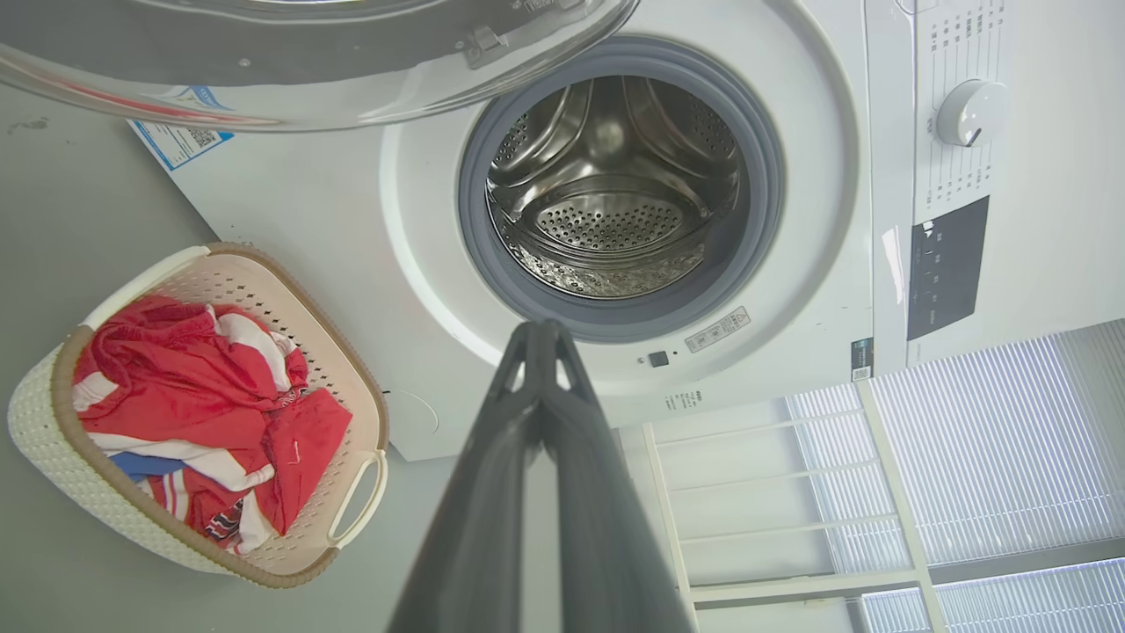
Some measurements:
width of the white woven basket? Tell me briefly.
In reality, the white woven basket is 297mm wide.
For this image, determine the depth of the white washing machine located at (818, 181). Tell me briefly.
The camera sees the white washing machine located at (818, 181) at a depth of 423mm.
